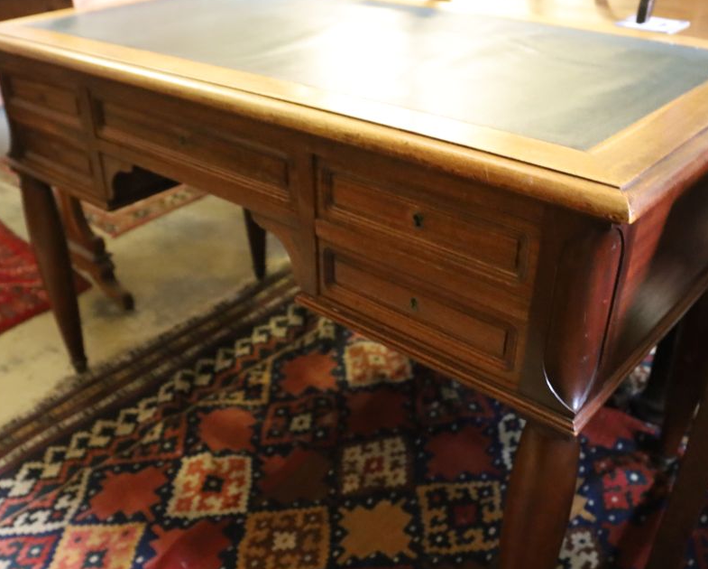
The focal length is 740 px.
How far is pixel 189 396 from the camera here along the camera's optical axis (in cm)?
178

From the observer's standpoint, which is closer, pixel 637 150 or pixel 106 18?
pixel 637 150

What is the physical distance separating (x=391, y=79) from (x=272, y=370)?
1039 millimetres

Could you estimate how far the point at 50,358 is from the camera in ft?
6.41

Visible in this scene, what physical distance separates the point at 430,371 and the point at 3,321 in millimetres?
1219

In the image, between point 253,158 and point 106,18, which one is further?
point 106,18

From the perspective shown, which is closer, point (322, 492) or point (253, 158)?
point (253, 158)

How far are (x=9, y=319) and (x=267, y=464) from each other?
1005mm

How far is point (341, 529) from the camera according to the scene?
4.60 feet

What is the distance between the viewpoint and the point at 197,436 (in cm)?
166

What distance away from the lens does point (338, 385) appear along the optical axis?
1800 mm

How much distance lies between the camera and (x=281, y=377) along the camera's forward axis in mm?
1839

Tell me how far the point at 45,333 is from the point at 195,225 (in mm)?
723

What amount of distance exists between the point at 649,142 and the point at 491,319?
0.26 meters

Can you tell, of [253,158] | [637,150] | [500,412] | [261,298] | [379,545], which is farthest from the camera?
[261,298]

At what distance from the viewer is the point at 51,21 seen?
144cm

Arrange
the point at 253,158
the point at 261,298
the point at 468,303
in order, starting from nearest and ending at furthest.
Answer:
the point at 468,303
the point at 253,158
the point at 261,298

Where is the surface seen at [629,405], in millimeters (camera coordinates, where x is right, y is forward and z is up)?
(641, 1680, -281)

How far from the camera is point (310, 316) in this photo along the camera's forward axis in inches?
81.2

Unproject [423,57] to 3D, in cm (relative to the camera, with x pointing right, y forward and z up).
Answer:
(10, 109, 33)

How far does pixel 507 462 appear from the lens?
5.06 feet

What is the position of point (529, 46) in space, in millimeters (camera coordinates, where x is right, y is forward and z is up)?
(272, 1139, 366)

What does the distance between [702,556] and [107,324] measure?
1.59 metres
